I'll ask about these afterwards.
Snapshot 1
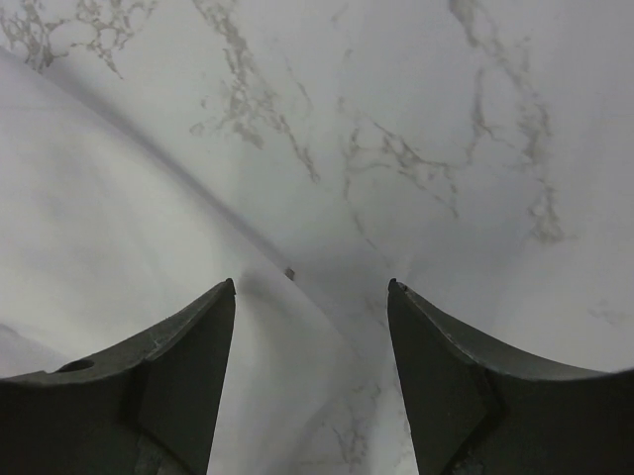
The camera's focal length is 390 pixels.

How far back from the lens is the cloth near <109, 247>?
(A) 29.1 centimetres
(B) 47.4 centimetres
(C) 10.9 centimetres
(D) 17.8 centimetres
(D) 17.8 centimetres
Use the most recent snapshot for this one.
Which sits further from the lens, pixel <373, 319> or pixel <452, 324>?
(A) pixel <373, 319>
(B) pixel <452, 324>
(A) pixel <373, 319>
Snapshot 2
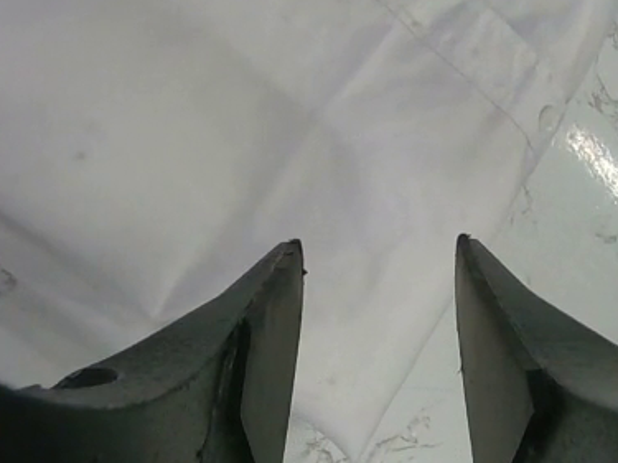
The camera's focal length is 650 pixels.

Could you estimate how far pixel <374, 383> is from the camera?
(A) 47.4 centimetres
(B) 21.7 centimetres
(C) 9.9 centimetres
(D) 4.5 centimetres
(B) 21.7 centimetres
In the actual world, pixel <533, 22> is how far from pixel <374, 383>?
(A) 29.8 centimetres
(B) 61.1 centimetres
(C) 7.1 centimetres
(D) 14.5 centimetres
(D) 14.5 centimetres
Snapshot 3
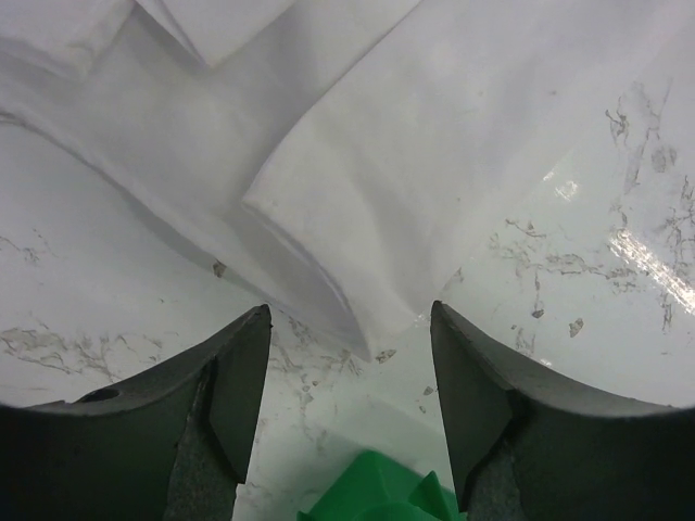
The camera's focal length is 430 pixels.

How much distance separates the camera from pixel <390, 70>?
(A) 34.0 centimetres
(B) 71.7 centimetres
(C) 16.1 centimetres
(C) 16.1 centimetres
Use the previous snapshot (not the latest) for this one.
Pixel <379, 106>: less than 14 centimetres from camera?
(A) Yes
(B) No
(B) No
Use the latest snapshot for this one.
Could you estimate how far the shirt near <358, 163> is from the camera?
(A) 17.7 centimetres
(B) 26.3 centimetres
(A) 17.7 centimetres
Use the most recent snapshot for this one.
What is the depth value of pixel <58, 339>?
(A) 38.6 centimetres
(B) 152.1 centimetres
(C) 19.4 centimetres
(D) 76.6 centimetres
(C) 19.4 centimetres
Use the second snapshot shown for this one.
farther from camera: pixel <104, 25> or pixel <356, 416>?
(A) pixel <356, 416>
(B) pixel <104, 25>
(A) pixel <356, 416>
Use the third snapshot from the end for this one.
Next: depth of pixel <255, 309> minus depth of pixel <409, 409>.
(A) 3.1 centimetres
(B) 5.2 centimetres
(B) 5.2 centimetres
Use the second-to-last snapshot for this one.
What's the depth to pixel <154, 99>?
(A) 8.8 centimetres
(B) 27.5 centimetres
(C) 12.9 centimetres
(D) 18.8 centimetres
(D) 18.8 centimetres
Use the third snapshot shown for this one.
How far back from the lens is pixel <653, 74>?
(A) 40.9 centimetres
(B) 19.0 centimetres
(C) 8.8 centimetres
(B) 19.0 centimetres
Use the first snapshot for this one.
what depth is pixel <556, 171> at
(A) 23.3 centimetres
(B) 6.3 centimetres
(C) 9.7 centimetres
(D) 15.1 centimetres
(D) 15.1 centimetres
